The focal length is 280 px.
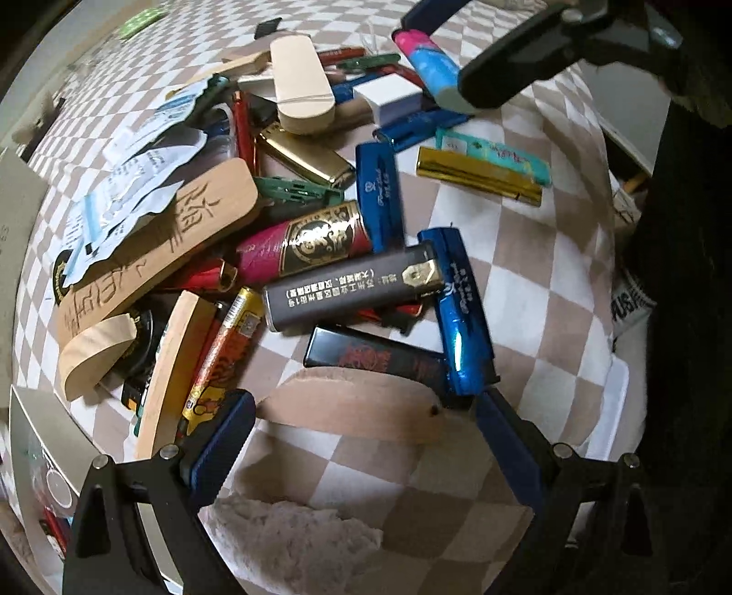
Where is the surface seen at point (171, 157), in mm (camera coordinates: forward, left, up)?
(103, 99, 81)

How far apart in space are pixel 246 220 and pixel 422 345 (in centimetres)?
8.7

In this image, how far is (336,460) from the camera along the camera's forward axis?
101 mm

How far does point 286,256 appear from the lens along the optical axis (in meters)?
0.10

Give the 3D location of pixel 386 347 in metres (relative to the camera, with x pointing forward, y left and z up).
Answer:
(0.105, -0.009, -0.012)

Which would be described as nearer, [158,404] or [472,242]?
[158,404]

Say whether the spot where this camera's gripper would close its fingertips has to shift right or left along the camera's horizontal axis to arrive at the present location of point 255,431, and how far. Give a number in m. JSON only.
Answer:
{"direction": "left", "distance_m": 0.045}

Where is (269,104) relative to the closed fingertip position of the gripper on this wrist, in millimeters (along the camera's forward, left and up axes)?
(1, 58, 165)

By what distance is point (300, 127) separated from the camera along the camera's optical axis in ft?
0.40

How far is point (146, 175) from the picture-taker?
0.310ft

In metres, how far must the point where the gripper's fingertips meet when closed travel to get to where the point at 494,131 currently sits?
0.17

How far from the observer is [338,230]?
0.338 feet

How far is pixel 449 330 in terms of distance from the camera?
102mm

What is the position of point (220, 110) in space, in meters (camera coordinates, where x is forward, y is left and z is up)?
(0.119, 0.085, 0.121)

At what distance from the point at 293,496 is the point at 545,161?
8.75 inches

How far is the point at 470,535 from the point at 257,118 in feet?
0.81

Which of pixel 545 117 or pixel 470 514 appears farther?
pixel 545 117

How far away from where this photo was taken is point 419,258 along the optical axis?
101 mm

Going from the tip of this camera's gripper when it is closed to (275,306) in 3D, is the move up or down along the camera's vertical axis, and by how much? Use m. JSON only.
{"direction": "up", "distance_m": 0.038}

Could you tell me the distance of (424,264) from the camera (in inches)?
3.96

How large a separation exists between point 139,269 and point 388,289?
0.345 feet

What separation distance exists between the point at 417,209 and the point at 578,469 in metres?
0.12

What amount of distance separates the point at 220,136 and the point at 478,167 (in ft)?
0.47

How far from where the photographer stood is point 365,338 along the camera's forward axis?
0.347 ft

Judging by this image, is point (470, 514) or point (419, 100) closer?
point (470, 514)
